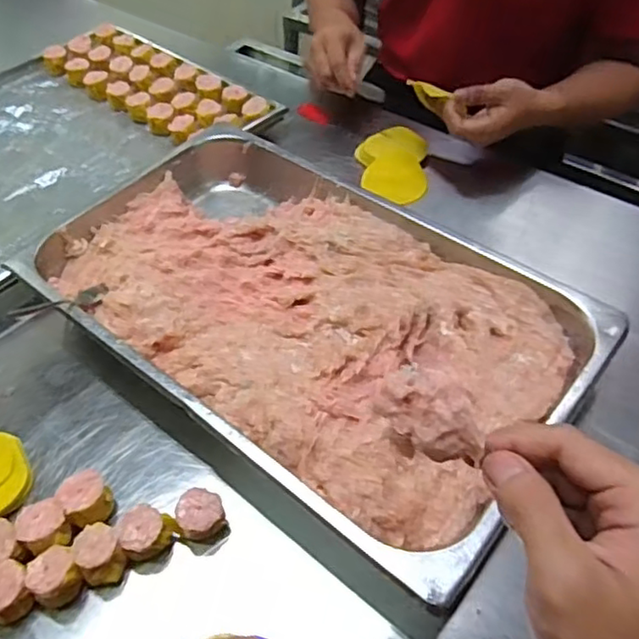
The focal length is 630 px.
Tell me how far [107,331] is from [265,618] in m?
0.390

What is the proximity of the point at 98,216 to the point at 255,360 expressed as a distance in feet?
0.898

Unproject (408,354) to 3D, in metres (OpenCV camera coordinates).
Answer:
(0.088, 0.034, 0.623)

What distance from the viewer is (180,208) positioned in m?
0.730

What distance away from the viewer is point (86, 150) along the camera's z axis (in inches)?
34.22

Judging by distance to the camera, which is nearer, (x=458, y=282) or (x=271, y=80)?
(x=458, y=282)

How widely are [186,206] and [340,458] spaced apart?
378 millimetres

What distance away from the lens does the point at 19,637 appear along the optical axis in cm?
47.6

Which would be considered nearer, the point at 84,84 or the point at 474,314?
the point at 474,314

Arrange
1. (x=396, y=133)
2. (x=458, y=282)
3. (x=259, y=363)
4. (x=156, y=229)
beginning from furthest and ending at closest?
(x=396, y=133) → (x=156, y=229) → (x=458, y=282) → (x=259, y=363)

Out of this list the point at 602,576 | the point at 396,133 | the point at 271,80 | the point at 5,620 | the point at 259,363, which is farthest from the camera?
the point at 271,80

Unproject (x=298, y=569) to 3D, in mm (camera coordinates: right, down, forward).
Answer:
(-25, 298, 753)

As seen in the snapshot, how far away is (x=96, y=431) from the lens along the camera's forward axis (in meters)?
0.583

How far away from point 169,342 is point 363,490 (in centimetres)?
23.4

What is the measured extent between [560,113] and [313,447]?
0.551 meters

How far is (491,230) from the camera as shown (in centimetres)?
78.3

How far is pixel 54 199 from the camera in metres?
0.790

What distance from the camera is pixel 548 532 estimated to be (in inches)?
10.19

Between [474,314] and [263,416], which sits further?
[474,314]

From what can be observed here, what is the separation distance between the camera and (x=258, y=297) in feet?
2.156

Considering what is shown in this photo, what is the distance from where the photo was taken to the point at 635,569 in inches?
9.86

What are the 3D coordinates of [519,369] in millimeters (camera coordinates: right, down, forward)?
(179, 45, 570)

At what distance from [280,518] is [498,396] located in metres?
0.210
